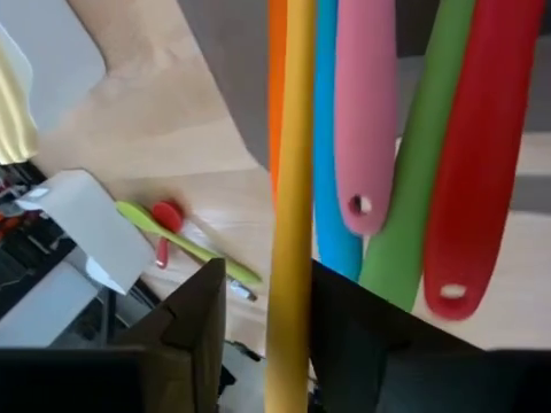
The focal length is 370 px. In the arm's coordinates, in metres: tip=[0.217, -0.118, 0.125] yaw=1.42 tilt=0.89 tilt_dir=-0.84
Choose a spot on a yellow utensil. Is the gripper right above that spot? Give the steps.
Yellow utensil: pixel (290, 207)
Spot straight below the gripper: (323, 189)
Error right in the image ≈ 0.000 m
Error up in the image ≈ 0.025 m (measured in the arm's xy plane; from this camera angle, the point appears below the landing spot)
Image right, in the arm's axes = (cos(yaw), sin(yaw)) = (cos(1.42), sin(1.42)) = (0.150, 0.989)
Image up, in the arm's axes = (-sin(yaw), cos(yaw)) = (-0.989, 0.150)
Move = error right * image right + error up * image up = 0.000 * (0.150, 0.989) + 0.025 * (-0.989, 0.150) = (-0.025, 0.004) m
New position = tip + move = (0.217, -0.118) + (-0.025, 0.004) = (0.192, -0.114) m
Length of the move = sqrt((-0.025)^2 + 0.004^2) = 0.025 m
Lined up (within 0.02 m)? 0.025 >= 0.02, so no
